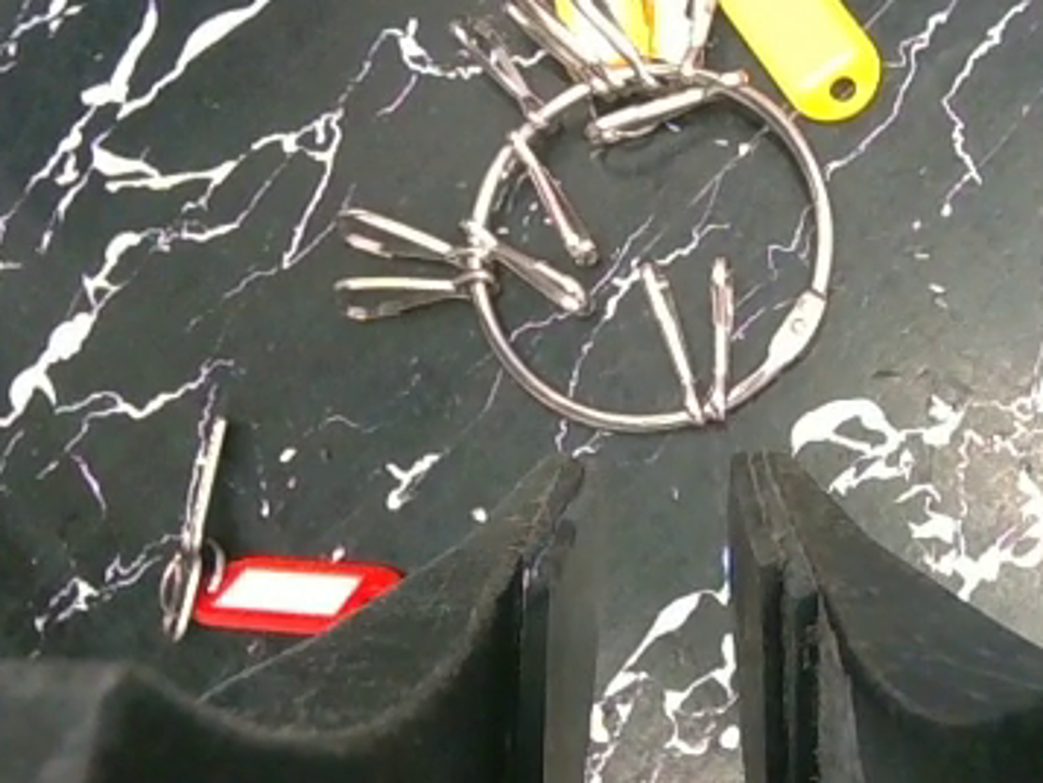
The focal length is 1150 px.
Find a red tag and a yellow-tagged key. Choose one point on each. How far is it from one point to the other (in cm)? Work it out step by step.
Red tag: at (264, 594), depth ≈ 24.8 cm
Yellow-tagged key: at (778, 1), depth ≈ 26.5 cm
Offset across the image ≈ 17.4 cm
Depth offset = 26.5 - 24.8 = 1.7 cm
Distance = sqrt(offset across the image^2 + depth offset^2) = sqrt(17.4^2 + 1.7^2) = 17.5 cm
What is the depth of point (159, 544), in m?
0.27
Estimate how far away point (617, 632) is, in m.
0.24
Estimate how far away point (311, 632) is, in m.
0.24
